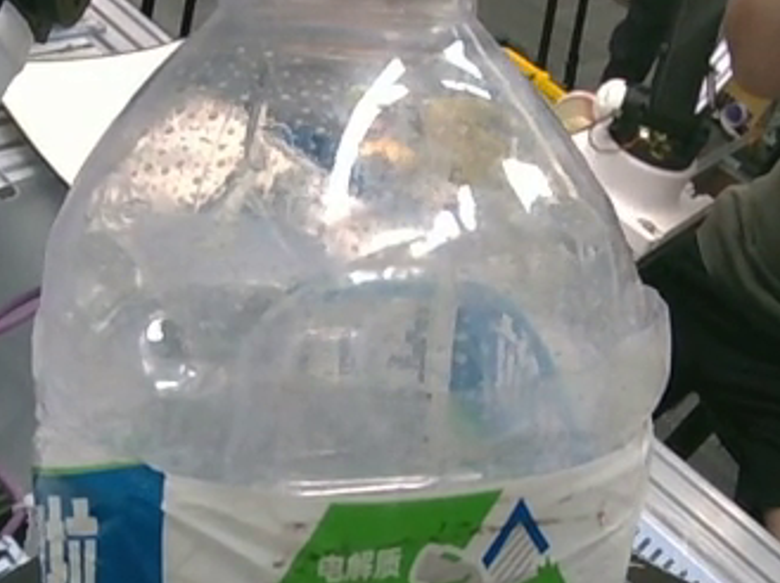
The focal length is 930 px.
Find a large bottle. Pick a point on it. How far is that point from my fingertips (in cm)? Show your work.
Where the fingertips would meet: at (344, 510), depth ≈ 14.9 cm
Large bottle: at (352, 344), depth ≈ 8.2 cm
Ahead = object depth − fingertip depth = 8.2 − 14.9 = -6.7 cm
Right of the fingertips ≈ 0.1 cm
Down from the fingertips ≈ -2.3 cm
Distance = √(ahead² + right² + down²) = √((-6.7)² + 0.1² + (-2.3)²) = 7.1 cm
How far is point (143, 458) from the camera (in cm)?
8.3
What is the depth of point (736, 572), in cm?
69.1
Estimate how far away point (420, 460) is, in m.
0.084
